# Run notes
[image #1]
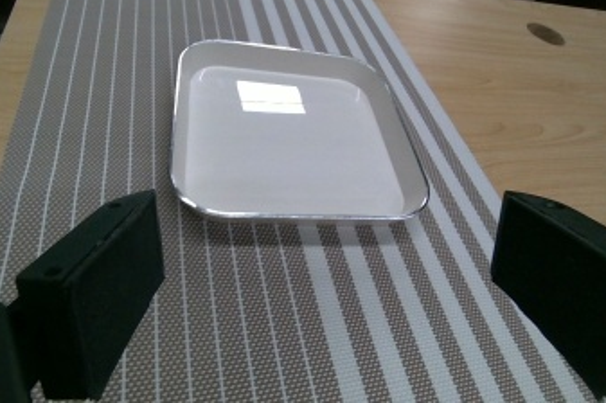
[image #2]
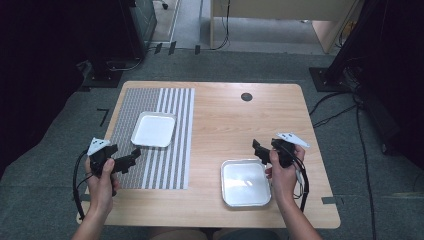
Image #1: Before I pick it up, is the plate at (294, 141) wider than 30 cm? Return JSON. {"estimate": false}
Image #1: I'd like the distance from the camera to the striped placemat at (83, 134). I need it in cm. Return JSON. {"estimate_cm": 22.6}
